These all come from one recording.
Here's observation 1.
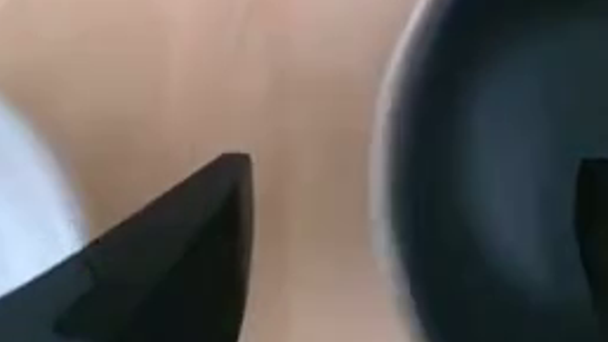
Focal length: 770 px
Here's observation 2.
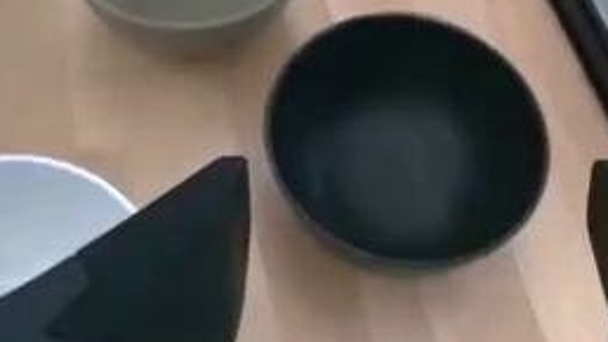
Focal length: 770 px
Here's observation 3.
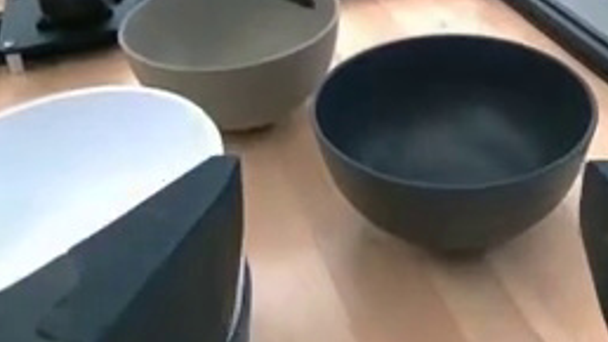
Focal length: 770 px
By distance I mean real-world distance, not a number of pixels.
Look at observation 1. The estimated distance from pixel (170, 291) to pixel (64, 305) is 0.01 m.
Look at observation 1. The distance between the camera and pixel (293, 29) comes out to 0.26 m.
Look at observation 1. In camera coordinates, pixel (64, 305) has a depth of 0.07 m.
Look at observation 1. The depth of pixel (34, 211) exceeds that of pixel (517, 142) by 0.05 m.
